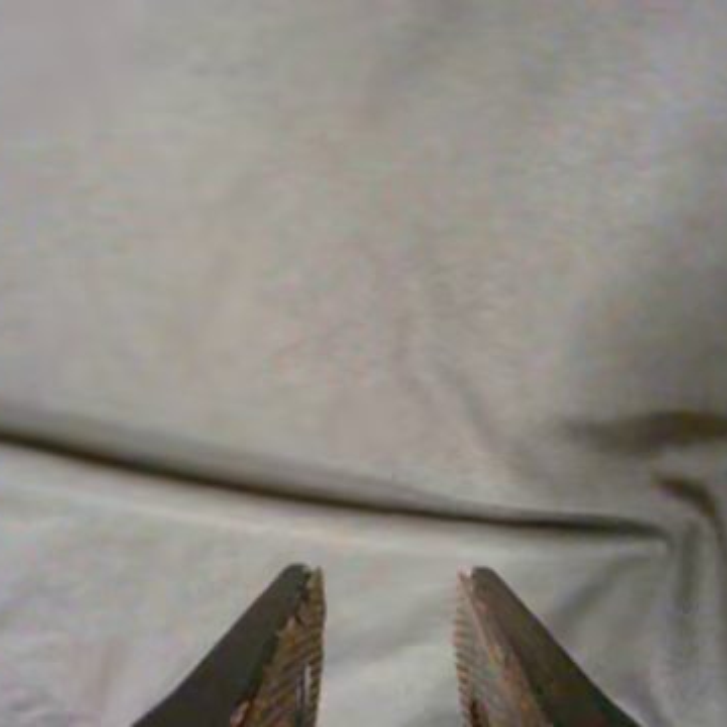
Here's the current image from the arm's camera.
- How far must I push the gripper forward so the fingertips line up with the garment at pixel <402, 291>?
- ~14.7cm.
